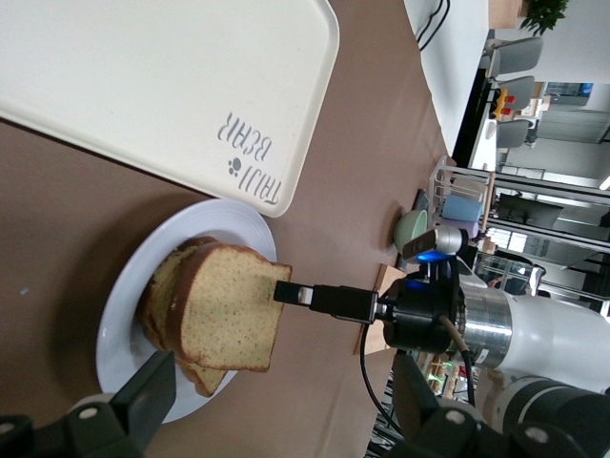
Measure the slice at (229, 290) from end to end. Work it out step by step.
True span ≈ 10.7 cm
Edge pixels: (211, 367), (240, 246)
Span in the image = √((240 - 211)² + (367 - 246)²) = 124 px
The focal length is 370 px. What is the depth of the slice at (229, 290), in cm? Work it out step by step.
Depth = focal length × true span / span in the image = 370 × 10.7 / 124 = 31.9 cm
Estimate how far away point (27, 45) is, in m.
0.212
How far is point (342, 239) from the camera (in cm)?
67.9
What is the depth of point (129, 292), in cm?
27.8
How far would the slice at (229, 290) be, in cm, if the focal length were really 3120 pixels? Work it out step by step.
Depth = focal length × true span / span in the image = 3120 × 10.7 / 124 = 269.2 cm
